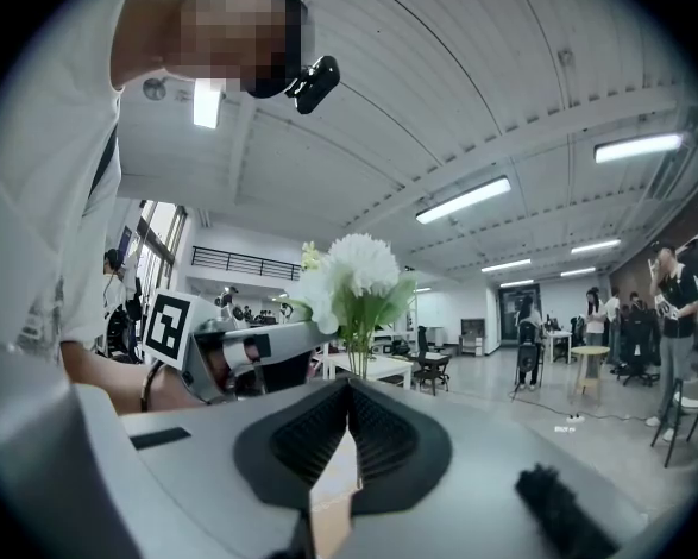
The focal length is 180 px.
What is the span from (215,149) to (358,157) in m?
1.672

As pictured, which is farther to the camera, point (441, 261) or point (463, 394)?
point (441, 261)

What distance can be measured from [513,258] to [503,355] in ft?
10.318

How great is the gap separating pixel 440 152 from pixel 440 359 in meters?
2.902

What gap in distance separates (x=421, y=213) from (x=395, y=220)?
3.050 feet

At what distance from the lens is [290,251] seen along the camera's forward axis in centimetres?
834.5

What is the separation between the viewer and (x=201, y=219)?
6220 mm

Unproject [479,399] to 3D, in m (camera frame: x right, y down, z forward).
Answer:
(1.959, 1.753, 2.002)

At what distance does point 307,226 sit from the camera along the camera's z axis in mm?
3030

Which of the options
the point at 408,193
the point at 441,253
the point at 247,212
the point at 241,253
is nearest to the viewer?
the point at 408,193

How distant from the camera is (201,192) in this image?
2.084 metres

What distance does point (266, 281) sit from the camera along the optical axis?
7678 millimetres

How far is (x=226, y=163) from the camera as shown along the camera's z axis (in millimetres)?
1805

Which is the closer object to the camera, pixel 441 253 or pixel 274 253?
pixel 441 253

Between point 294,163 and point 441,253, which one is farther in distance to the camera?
point 441,253

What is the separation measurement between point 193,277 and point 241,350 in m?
8.797

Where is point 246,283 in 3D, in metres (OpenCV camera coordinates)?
(-4.451, 0.145, 7.225)

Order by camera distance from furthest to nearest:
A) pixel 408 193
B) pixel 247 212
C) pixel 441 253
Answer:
pixel 441 253
pixel 247 212
pixel 408 193

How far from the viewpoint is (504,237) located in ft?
10.378

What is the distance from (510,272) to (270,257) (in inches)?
376.64

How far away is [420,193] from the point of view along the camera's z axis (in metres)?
2.063

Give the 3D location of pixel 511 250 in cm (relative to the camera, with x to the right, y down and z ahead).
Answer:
(419.8, -81.0, 371.0)

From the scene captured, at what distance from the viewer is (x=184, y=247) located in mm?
5459
